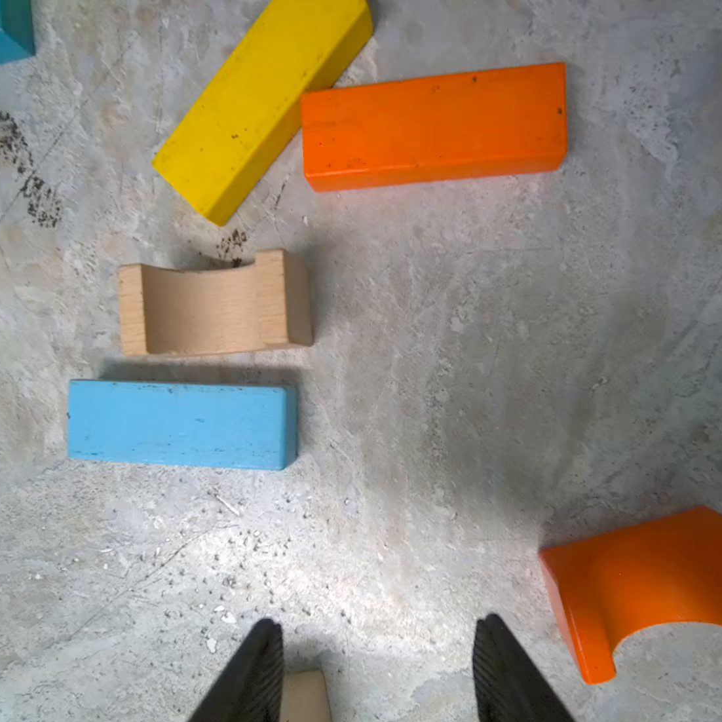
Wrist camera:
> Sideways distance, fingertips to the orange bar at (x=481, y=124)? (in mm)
39 millimetres to the right.
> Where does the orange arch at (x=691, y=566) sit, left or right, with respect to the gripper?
Right.
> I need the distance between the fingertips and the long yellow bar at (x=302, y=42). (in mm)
178 millimetres.
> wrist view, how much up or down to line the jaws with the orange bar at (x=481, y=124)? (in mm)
96 millimetres up.
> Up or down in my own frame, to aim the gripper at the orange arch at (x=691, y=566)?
Down.
